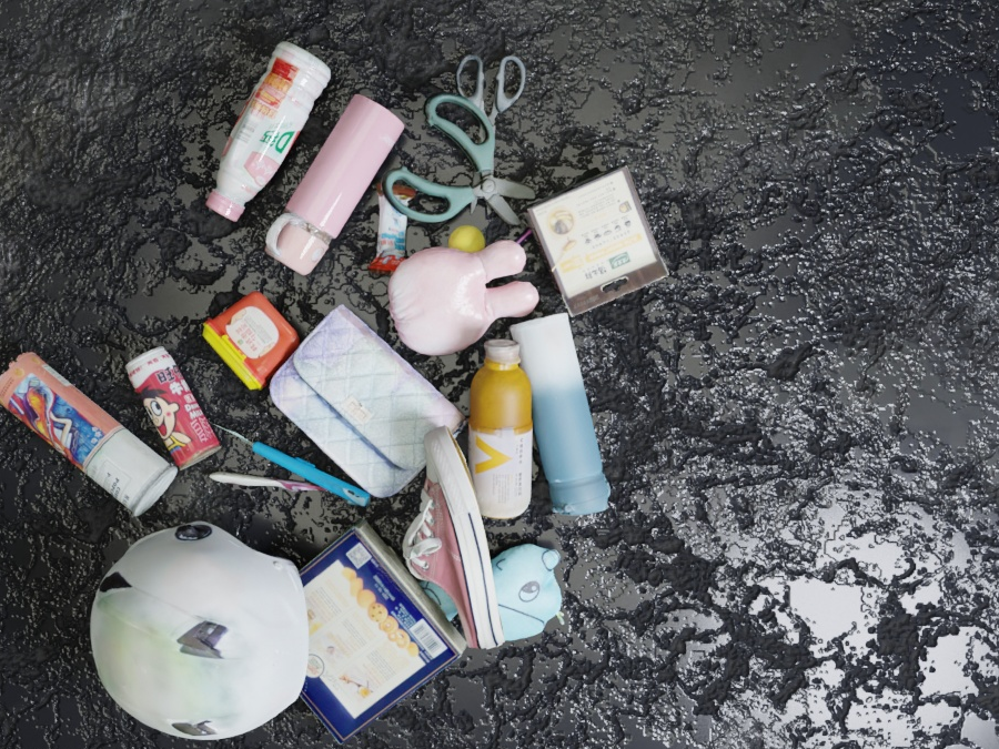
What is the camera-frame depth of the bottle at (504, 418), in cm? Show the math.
Opposite edges: (501, 339), (500, 520)
Actual size across the line of sight ≈ 19.3 cm
Apparent size = √((501 - 500)² + (520 - 339)²) = 181 px
Focal length ≈ 1020 px
Depth = focal length · actual size / apparent size = 1020 · 19.3 / 181 = 108.8 cm
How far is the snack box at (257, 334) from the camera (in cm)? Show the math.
Opposite edges: (206, 320), (265, 385)
Actual size across the line of sight ≈ 9.7 cm
Apparent size = √((265 - 206)² + (385 - 320)²) = 88 px
Depth = focal length · actual size / apparent size = 1020 · 9.7 / 88 = 112.4 cm
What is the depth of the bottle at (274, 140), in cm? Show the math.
Opposite edges: (310, 53), (223, 217)
Actual size across the line of sight ≈ 20.5 cm
Apparent size = √((310 - 223)² + (217 - 53)²) = 186 px
Depth = focal length · actual size / apparent size = 1020 · 20.5 / 186 = 112.4 cm
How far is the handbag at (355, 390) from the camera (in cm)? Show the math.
Opposite edges: (297, 348), (425, 465)
Actual size across the line of sight ≈ 19.0 cm
Apparent size = √((425 - 297)² + (465 - 348)²) = 173 px
Depth = focal length · actual size / apparent size = 1020 · 19.0 / 173 = 112.0 cm
